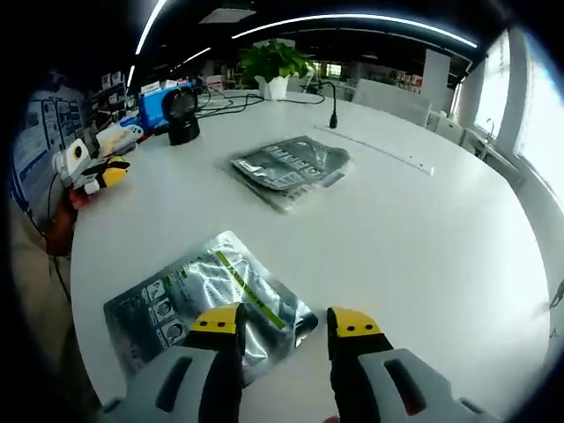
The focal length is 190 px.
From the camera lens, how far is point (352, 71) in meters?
3.723

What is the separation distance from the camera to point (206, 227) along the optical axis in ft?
0.571

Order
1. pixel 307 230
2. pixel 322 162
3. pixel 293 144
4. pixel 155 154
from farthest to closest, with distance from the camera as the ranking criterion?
1. pixel 155 154
2. pixel 293 144
3. pixel 322 162
4. pixel 307 230

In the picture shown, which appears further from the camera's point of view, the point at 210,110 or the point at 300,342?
the point at 210,110

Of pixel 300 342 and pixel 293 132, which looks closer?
pixel 300 342

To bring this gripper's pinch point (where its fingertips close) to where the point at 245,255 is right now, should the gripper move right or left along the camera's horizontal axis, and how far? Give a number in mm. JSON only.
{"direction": "left", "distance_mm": 51}

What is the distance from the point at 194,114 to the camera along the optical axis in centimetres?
34.5

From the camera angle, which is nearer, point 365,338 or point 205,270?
point 365,338

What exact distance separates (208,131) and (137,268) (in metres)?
0.386

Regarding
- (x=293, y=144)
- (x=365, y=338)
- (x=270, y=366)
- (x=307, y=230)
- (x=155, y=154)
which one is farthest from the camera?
(x=155, y=154)

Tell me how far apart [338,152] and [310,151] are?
0.144ft

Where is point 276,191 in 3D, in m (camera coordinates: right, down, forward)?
(-0.018, -0.029, 0.209)

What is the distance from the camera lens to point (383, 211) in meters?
0.195

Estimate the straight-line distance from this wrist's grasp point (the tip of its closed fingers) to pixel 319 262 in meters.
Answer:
0.030

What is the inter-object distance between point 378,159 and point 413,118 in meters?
0.716

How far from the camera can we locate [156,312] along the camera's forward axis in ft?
0.338

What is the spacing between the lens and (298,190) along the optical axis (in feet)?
0.666

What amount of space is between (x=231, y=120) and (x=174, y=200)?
375 mm

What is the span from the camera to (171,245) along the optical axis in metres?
0.155

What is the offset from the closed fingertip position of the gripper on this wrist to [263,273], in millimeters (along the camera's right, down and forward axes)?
(-34, -12, 11)

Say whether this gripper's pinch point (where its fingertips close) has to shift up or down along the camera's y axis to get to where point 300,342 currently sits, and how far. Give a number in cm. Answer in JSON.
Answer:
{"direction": "down", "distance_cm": 2.5}

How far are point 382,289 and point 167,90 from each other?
0.848 meters

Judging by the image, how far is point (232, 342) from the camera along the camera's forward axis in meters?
0.064

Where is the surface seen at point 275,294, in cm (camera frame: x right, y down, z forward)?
(-1.2, 5.5, 12.6)

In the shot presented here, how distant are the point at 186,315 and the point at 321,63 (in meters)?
6.144

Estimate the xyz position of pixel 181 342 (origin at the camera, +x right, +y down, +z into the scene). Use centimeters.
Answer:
(-7.6, 8.6, 9.0)

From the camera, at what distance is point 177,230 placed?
17.0cm
